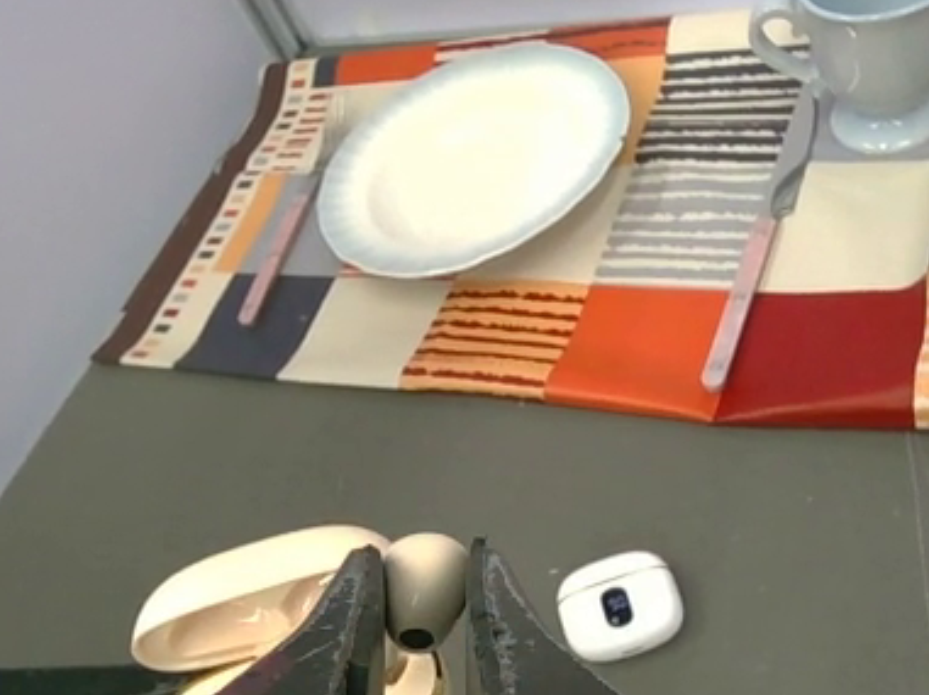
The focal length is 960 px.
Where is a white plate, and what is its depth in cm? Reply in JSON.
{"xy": [491, 145], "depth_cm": 64.0}
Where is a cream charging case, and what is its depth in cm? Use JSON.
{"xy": [620, 605], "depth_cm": 41.7}
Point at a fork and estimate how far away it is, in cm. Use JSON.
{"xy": [279, 252], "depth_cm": 67.9}
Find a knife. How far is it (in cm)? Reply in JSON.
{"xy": [788, 169], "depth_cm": 54.7}
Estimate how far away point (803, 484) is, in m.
0.442
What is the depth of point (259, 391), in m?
0.613
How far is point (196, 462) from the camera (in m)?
0.598
